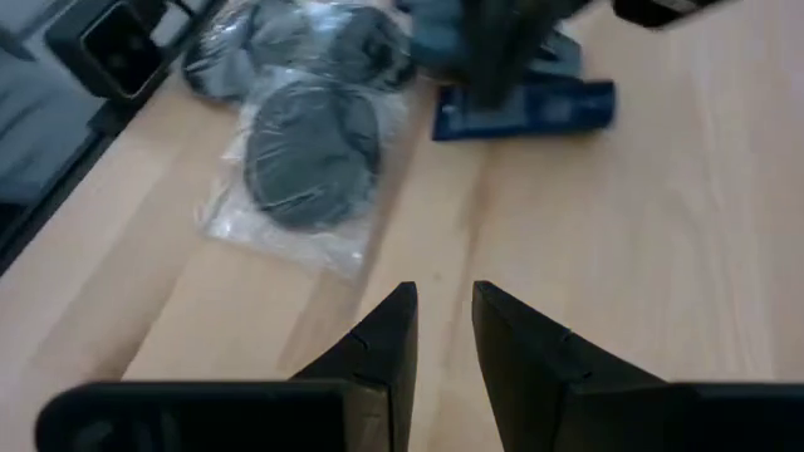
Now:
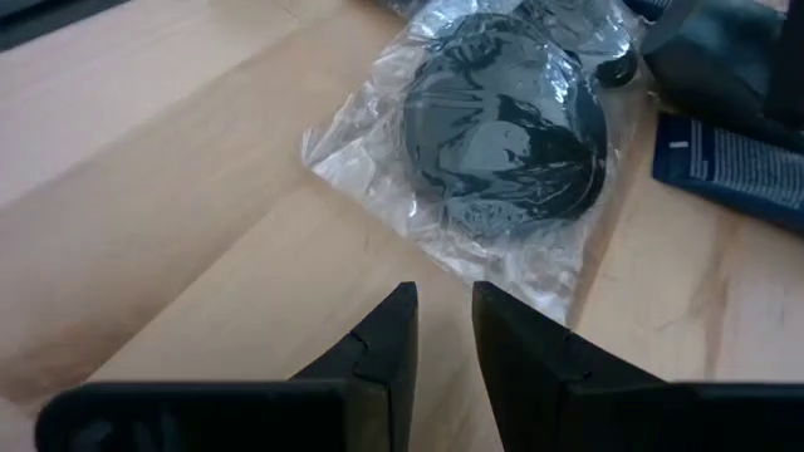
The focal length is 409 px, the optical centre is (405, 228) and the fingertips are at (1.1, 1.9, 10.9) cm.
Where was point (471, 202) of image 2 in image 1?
[298, 212]
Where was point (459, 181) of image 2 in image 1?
[287, 203]
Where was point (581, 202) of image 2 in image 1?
[370, 180]
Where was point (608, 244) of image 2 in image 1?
[397, 200]
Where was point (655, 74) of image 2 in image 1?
[427, 67]
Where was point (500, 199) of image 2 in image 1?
[315, 203]
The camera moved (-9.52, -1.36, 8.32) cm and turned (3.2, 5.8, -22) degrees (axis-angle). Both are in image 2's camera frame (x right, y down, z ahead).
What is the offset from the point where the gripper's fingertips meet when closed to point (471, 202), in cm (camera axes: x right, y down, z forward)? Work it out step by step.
In image 1: (298, 212)
Lens distortion: small
Corrected for the turn = (298, 212) rotated by (-3.2, -5.8, 22) degrees = (264, 186)
Parallax in x = 264 - 471 = -207 px
Pixels from centre = 264 - 405 = -141 px
Depth = (focal length * move right - pixels from centre * move ahead) / parallax = (409 * (-9.52) - (-141) * 8.32) / (-207) = (-3893.68 - (-1173.12)) / (-207) = -2720.56 / (-207) = 13.1 cm
Right of the camera = (x - centre x) * depth / focal length = (471 - 405) * 13.1 / 409 = 2.1 cm
Down from the camera = (y - centre y) * depth / focal length = (202 - 228) * 13.1 / 409 = -0.8 cm
Offset = (right, down, depth) - fingertips = (2.1, -0.8, 13.1) - (1.1, 1.9, 10.9) = (1.0, -2.7, 2.2) cm
Between the fingers? no
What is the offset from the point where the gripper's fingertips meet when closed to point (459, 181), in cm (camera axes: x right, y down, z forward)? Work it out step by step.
In image 1: (287, 203)
Lens distortion: small
Corrected for the turn = (287, 203) rotated by (-3.2, -5.8, 22) degrees = (257, 173)
Parallax in x = 257 - 459 = -202 px
Pixels from centre = 257 - 405 = -148 px
Depth = (focal length * move right - pixels from centre * move ahead) / parallax = (409 * (-9.52) - (-148) * 8.32) / (-202) = (-3893.68 - (-1231.36)) / (-202) = -2662.32 / (-202) = 13.2 cm
Right of the camera = (x - centre x) * depth / focal length = (459 - 405) * 13.2 / 409 = 1.7 cm
Down from the camera = (y - centre y) * depth / focal length = (181 - 228) * 13.2 / 409 = -1.5 cm
Offset = (right, down, depth) - fingertips = (1.7, -1.5, 13.2) - (1.1, 1.9, 10.9) = (0.6, -3.4, 2.3) cm
Between the fingers? no
